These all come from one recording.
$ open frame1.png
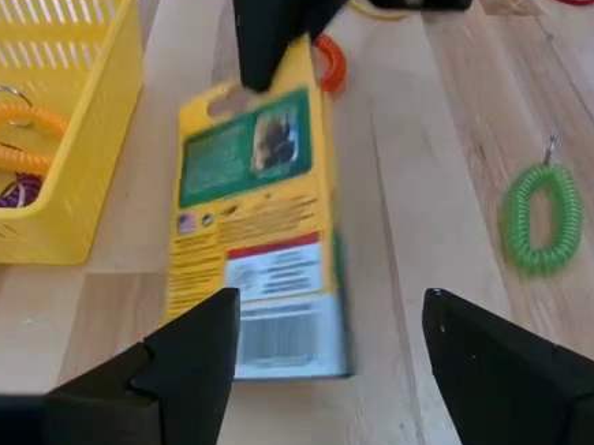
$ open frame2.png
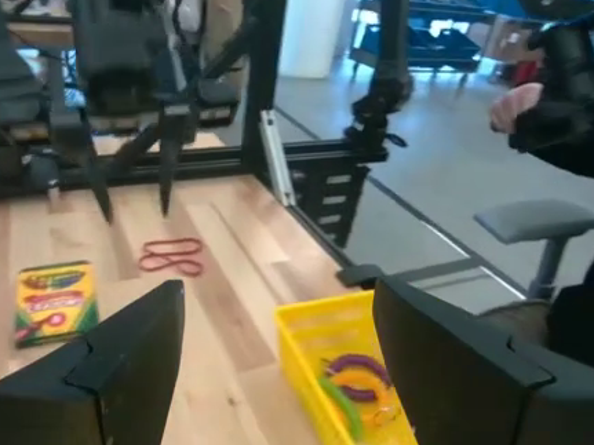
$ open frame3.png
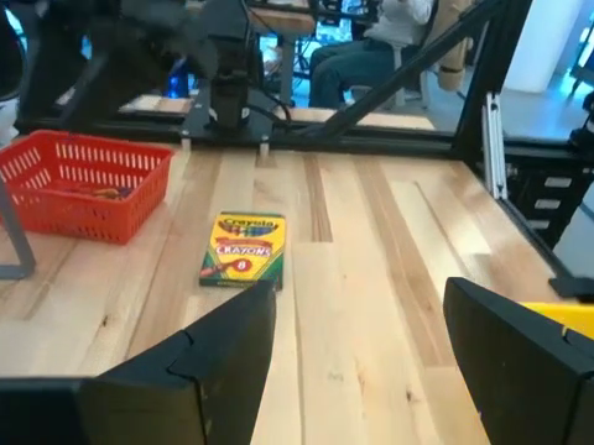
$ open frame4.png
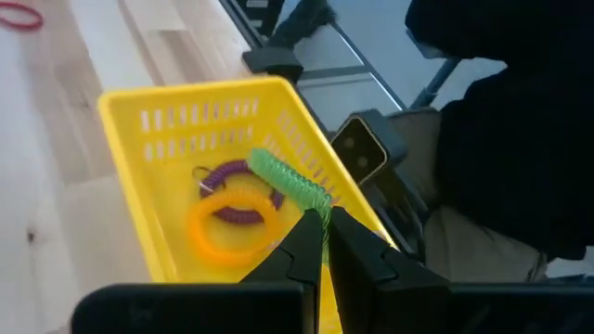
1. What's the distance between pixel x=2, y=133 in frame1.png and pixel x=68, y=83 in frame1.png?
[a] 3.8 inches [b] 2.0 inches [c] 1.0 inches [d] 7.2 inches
[b]
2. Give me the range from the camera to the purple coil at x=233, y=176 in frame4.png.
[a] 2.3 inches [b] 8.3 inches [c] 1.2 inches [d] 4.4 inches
[b]
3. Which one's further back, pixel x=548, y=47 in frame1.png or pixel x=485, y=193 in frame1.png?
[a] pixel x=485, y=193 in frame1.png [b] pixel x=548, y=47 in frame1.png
[b]
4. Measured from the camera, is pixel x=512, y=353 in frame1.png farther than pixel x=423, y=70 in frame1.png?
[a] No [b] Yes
[a]
